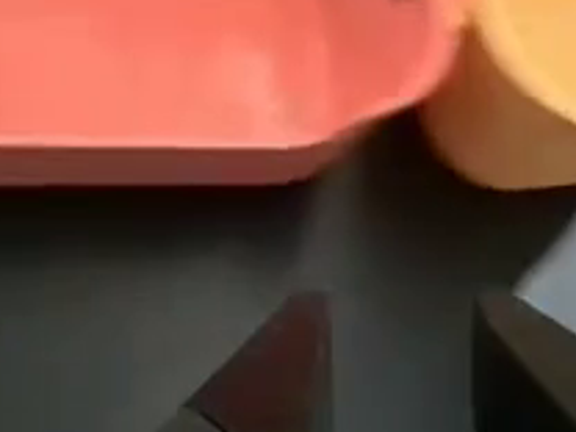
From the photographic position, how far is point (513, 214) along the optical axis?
1.078ft

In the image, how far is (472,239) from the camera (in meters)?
0.32

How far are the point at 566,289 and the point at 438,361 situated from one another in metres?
0.05

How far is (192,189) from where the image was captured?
0.30m

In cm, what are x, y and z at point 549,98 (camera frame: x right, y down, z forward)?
(7.4, -3.3, 25.4)

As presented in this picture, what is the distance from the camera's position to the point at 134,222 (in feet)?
0.97

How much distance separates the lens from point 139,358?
27.9 centimetres

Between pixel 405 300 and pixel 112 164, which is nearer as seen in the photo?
pixel 112 164

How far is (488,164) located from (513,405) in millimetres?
223

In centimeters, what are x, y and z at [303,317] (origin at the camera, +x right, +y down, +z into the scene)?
(0.2, 1.0, 9.5)

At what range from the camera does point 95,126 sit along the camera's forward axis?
0.988ft

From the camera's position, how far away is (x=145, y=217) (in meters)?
0.30

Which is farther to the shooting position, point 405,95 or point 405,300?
point 405,300

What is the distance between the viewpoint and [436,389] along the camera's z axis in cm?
29.6

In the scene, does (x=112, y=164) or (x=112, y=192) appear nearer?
(x=112, y=164)

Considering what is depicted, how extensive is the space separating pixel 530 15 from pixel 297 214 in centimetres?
13.7

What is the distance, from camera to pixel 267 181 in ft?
0.96

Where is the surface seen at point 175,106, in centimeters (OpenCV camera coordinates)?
(-3.8, -3.8, 31.1)

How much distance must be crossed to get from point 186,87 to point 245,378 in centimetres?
24.3

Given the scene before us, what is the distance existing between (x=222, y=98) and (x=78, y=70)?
0.163 feet

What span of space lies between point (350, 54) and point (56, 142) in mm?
108
